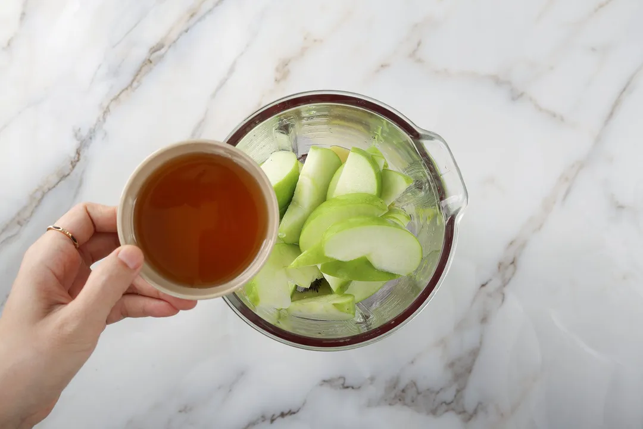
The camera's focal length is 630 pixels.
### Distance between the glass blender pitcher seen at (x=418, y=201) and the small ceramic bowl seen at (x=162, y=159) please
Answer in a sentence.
The direct distance between the glass blender pitcher seen at (x=418, y=201) and the small ceramic bowl seen at (x=162, y=159) works out to 17.2 centimetres.

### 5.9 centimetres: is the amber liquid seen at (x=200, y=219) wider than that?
Yep.

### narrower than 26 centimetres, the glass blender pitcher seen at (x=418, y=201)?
Yep.

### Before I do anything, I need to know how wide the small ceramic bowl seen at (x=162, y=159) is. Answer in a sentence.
A gripper closing on the small ceramic bowl seen at (x=162, y=159) needs an opening of about 8.7 centimetres.

